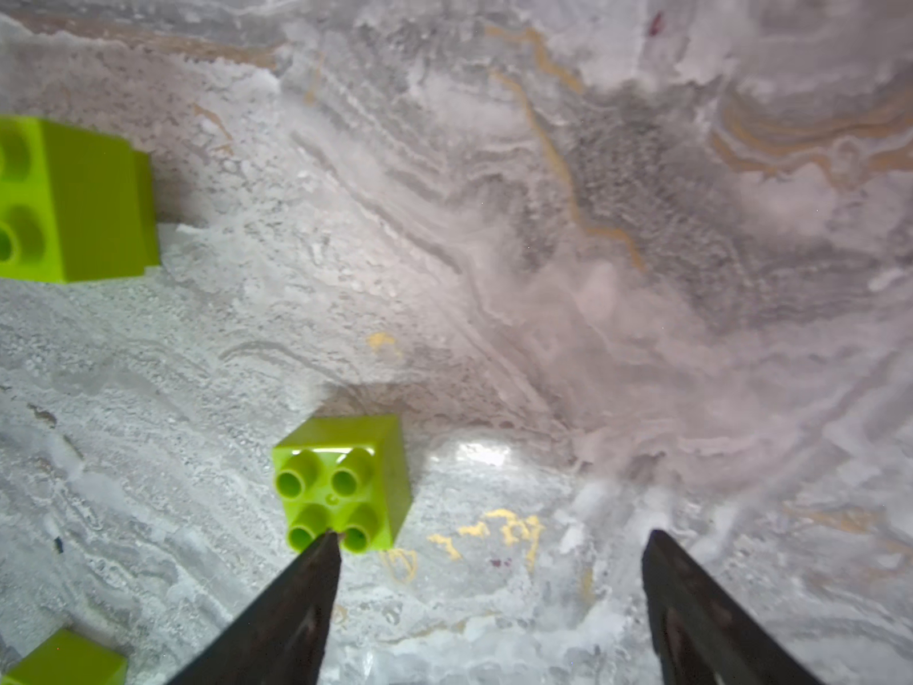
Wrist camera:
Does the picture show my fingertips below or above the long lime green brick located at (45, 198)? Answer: The fingertips appear below the long lime green brick located at (45, 198) in the picture.
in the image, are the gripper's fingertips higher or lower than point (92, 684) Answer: In the image, the gripper's fingertips appear higher than point (92, 684).
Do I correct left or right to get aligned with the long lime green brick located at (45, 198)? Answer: left
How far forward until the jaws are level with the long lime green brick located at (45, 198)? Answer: About 20mm along the axis.
